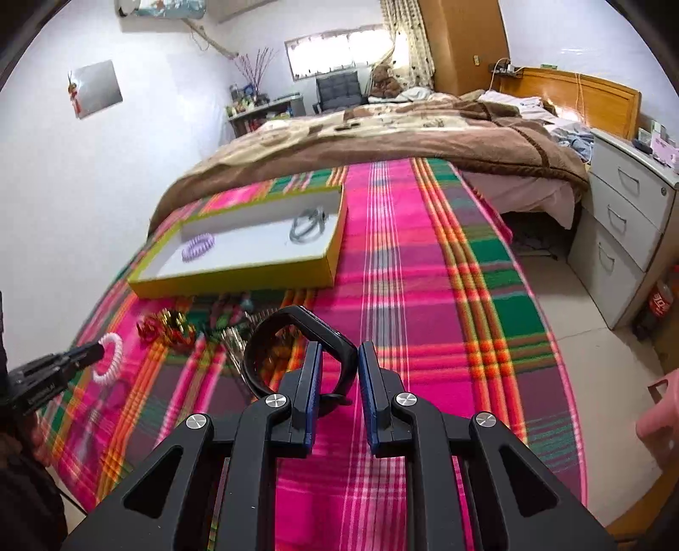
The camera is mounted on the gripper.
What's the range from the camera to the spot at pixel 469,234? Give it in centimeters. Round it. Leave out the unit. 24
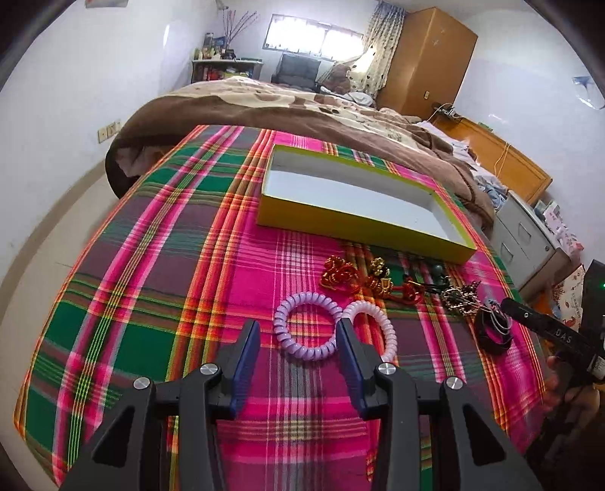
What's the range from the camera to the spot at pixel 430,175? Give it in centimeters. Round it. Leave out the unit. 78
